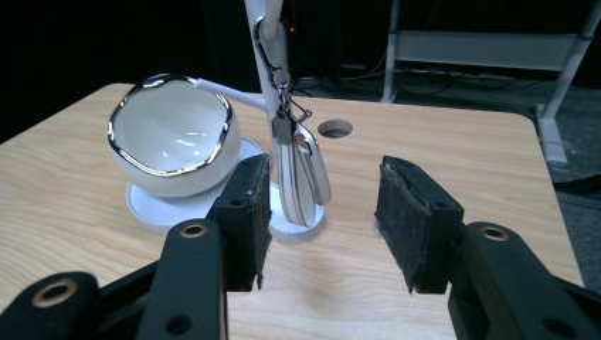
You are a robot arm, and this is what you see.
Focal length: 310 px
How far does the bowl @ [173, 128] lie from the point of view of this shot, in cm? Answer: 36.7 cm
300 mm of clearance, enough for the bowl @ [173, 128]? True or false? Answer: true
